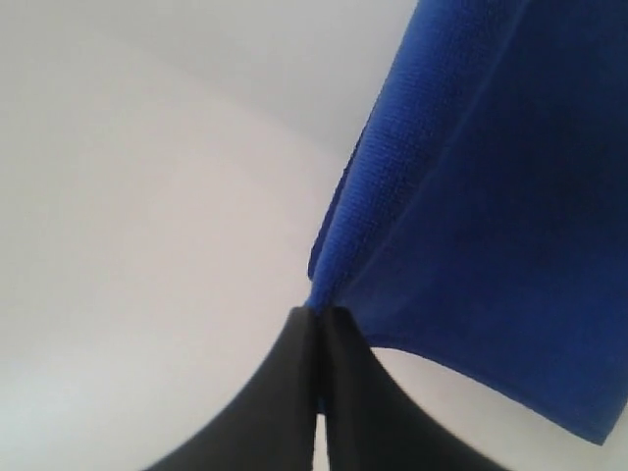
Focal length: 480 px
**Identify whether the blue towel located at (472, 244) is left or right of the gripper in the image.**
right

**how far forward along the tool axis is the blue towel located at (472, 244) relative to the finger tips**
3.7 inches

